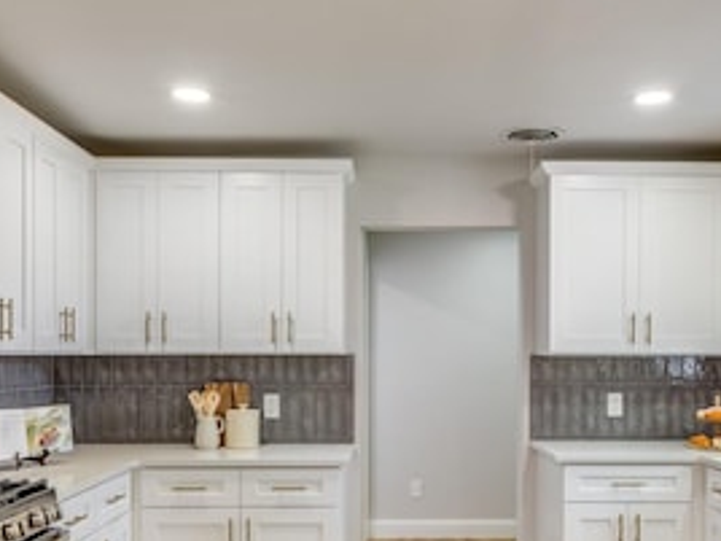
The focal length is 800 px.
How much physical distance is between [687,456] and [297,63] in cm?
249

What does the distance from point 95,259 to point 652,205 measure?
113 inches

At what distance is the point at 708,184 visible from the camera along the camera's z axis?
4.10 metres

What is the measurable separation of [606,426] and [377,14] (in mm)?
2707

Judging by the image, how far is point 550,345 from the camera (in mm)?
4046

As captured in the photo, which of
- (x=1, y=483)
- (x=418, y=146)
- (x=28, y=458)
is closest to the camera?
(x=1, y=483)

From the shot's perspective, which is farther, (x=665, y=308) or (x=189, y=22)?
(x=665, y=308)

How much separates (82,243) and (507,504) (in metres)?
3.73

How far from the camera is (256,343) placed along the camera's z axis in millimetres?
4081

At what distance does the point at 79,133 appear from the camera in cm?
426

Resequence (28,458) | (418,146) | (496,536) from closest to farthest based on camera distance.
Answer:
(28,458)
(418,146)
(496,536)

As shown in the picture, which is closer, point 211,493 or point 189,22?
point 189,22

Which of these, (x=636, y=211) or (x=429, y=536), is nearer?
(x=636, y=211)

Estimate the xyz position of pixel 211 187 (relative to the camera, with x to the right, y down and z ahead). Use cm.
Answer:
(-75, -41, 417)

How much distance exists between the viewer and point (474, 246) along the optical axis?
6.13 m

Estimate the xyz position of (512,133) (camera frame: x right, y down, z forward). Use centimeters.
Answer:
(77, -67, 403)

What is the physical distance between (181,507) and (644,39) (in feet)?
9.05

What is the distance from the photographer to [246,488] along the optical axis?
12.0ft

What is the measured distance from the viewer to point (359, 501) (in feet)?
14.6

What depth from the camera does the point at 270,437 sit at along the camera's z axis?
14.4 feet

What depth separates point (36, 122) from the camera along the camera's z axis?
352 centimetres

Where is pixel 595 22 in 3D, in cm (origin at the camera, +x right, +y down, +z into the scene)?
(79, -81, 272)

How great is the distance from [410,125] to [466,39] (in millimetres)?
1077
